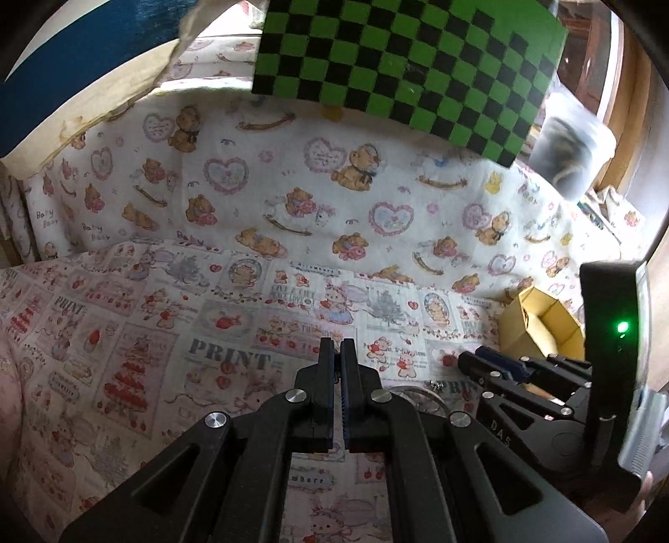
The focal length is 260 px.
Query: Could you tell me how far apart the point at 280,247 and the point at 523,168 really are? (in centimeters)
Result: About 23.5cm.
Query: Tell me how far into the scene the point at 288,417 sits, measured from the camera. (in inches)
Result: About 2.7in.
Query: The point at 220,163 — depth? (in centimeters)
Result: About 16.1cm.
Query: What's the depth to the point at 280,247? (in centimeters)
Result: About 21.7cm.
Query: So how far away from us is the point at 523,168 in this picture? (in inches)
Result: About 6.7in.
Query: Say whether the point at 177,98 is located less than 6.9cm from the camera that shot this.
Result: No.
